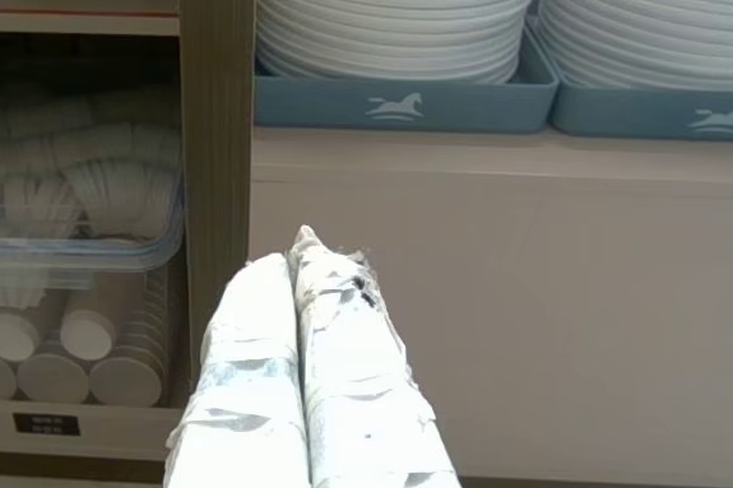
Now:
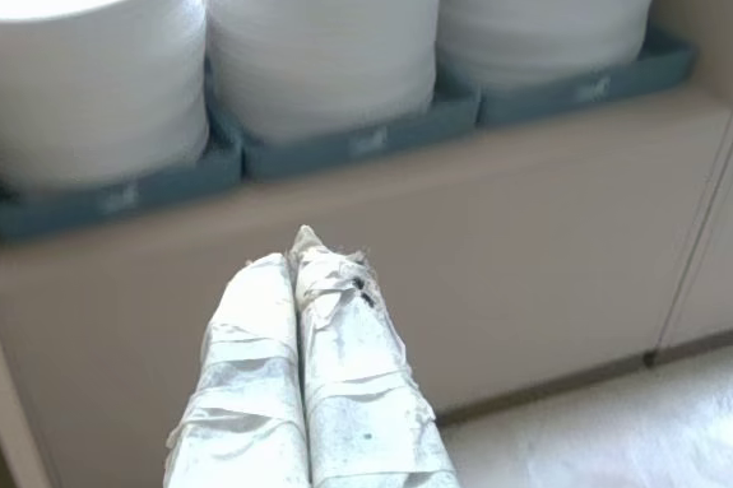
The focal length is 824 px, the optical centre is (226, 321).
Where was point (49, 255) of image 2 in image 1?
[294, 145]
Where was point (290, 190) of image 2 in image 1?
[603, 152]
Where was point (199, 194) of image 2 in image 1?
[488, 125]
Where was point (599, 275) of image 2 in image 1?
out of view
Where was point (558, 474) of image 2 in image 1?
out of view
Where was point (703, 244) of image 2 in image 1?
out of view
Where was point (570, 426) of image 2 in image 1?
out of view
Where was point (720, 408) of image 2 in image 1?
out of view
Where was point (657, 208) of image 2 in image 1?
out of view
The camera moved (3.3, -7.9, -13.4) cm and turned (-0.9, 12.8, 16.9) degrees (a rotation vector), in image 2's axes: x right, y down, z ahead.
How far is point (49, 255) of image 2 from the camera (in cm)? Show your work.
In image 1: (294, 145)
Lens distortion: small
With the camera's turn undone = (294, 145) rotated by (0.9, -12.8, -16.9) degrees = (54, 144)
Shift in y = 144 - 255 = -111 px
Pixels from centre = 144 - 321 = -177 px
Depth = (focal length × move down - pixels from centre × move ahead) / shift = (824 × (-7.9) - (-177) × (-13.4)) / (-111) = (-6509.6 - 2371.8) / (-111) = -8881.4 / (-111) = 80.0 cm
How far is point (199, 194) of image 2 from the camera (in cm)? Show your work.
In image 1: (488, 125)
Lens distortion: small
With the camera's turn undone = (488, 125) rotated by (0.9, -12.8, -16.9) degrees = (232, 80)
Shift in y = 80 - 194 = -114 px
Pixels from centre = 80 - 321 = -241 px
Depth = (focal length × move down - pixels from centre × move ahead) / shift = (824 × (-7.9) - (-241) × (-13.4)) / (-114) = (-6509.6 - 3229.4) / (-114) = -9739 / (-114) = 85.4 cm
